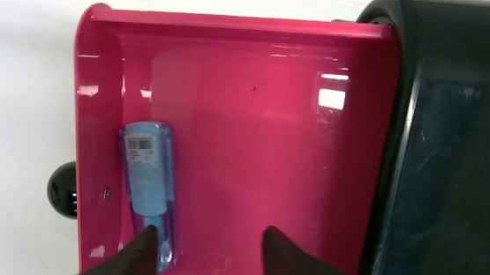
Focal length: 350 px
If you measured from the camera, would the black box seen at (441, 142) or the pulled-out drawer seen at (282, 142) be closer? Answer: The black box, I think.
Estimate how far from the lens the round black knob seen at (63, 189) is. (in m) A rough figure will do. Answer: Its depth is about 0.18 m.
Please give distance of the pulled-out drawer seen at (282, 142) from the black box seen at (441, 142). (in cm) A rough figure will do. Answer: About 7 cm, straight-line.
